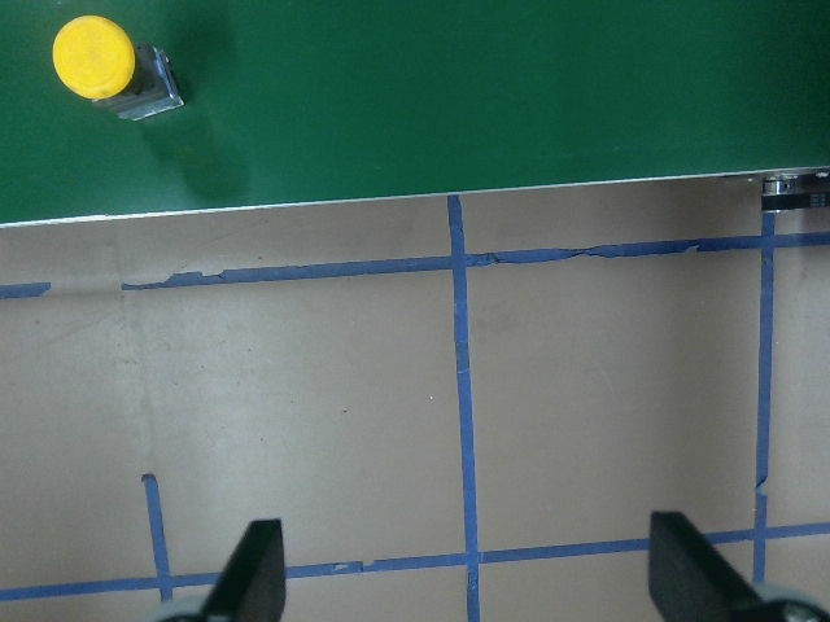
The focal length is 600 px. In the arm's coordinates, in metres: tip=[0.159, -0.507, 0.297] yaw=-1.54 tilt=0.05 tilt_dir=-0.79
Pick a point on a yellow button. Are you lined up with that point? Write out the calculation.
Yellow button: at (94, 55)
Where the gripper would land: (419, 357)
Error right in the picture: about -0.165 m
Error up in the picture: about 0.179 m
Picture right, in the arm's axes = (cos(yaw), sin(yaw)) = (cos(-1.54), sin(-1.54)) = (0.031, -1.000)
Picture up, in the arm's axes = (-sin(yaw), cos(yaw)) = (1.000, 0.031)
Move = error right * picture right + error up * picture up = -0.165 * (0.031, -1.000) + 0.179 * (1.000, 0.031) = (0.174, 0.171) m
New position = tip + move = (0.159, -0.507) + (0.174, 0.171) = (0.333, -0.336) m
Length of the move = sqrt(0.174^2 + 0.171^2) = 0.244 m
Lined up (within 0.02 m)? 0.244 >= 0.02, so no
